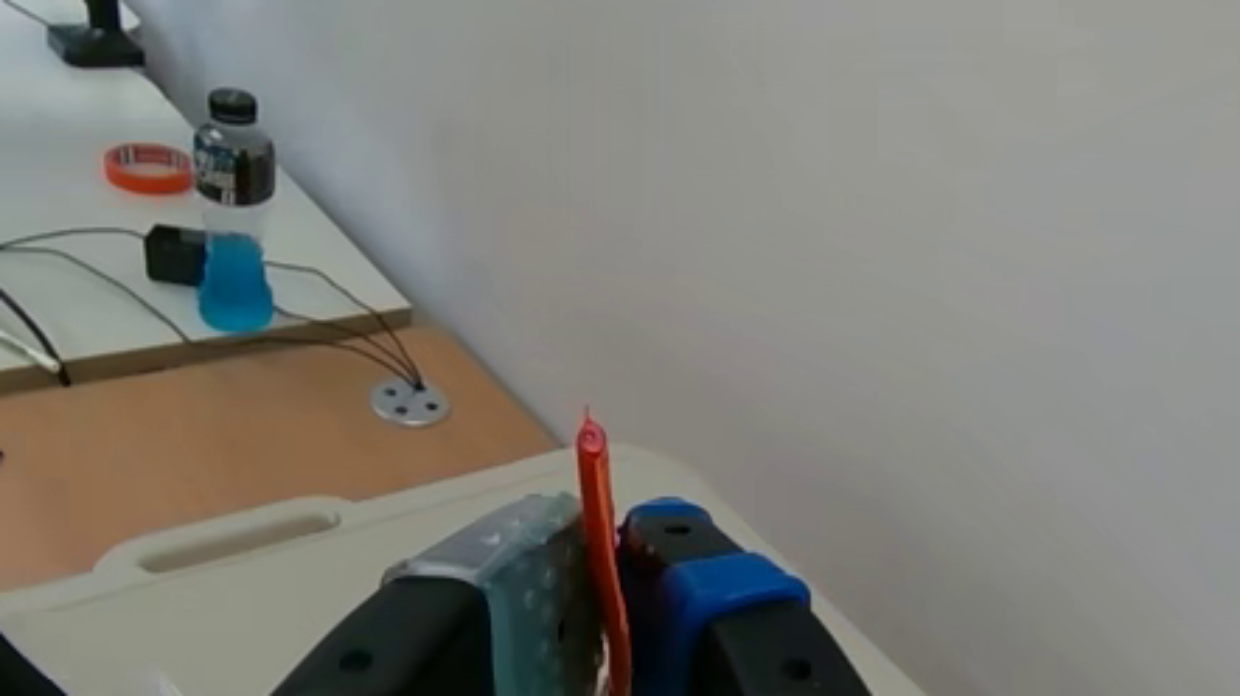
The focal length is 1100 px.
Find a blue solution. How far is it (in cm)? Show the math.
Pixel: (234, 290)
Opposite edges: (237, 234), (237, 332)
Span in the image = 332 − 234 = 98 px
Physical span ≈ 9.4 cm
Depth = focal length × physical span / span in the image = 1100 × 9.4 / 98 = 105.5 cm
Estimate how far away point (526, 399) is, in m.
1.09
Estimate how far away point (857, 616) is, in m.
0.84
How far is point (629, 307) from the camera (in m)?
0.94
